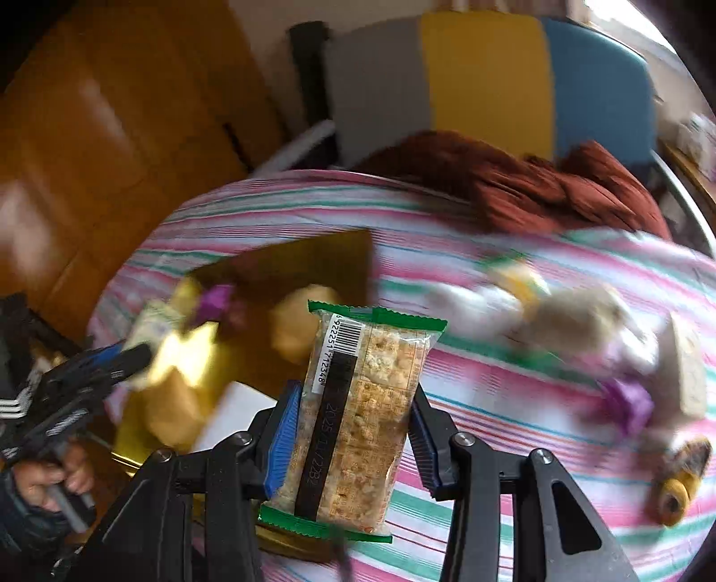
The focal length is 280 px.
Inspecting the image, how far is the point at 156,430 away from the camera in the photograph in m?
0.211

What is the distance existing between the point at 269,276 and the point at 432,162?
0.860 ft

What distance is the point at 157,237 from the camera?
0.655m

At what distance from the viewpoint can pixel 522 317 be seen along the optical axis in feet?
0.628

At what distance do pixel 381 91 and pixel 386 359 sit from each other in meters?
0.937

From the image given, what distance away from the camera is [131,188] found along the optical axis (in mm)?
681

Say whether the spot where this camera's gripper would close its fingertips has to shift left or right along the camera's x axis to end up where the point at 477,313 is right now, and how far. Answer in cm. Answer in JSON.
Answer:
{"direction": "right", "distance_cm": 9.7}

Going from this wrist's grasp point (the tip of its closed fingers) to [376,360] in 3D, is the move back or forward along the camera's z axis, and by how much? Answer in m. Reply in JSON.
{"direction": "back", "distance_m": 0.018}

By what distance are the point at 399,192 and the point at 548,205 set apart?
8.42 inches

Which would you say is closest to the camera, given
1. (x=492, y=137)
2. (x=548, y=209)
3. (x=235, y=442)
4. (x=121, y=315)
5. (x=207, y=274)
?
(x=235, y=442)

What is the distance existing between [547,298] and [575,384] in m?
0.083

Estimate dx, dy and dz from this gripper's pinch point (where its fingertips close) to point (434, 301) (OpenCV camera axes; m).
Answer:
(0.066, -0.045, 0.086)

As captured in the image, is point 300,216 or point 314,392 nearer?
point 314,392

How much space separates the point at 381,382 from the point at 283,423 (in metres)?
0.042

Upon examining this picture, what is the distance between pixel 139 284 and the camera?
511 mm

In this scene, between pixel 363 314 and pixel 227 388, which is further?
pixel 227 388

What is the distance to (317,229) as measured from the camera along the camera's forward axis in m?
0.376

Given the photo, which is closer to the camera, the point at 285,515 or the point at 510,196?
the point at 285,515

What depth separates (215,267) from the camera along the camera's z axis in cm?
33.5

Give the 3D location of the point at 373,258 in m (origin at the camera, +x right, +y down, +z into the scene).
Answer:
(0.019, -0.046, 0.231)

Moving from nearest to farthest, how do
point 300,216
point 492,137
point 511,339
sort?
1. point 511,339
2. point 300,216
3. point 492,137

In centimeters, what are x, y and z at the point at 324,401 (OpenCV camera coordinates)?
(-1.1, 3.6, 10.7)

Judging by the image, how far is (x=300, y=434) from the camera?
10.3 cm

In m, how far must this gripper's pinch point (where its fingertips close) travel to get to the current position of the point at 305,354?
0.120

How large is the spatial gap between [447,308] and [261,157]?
52.27 inches

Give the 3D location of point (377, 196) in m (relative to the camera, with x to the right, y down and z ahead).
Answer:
(0.038, -0.172, 0.385)

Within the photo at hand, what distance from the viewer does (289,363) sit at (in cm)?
26.1
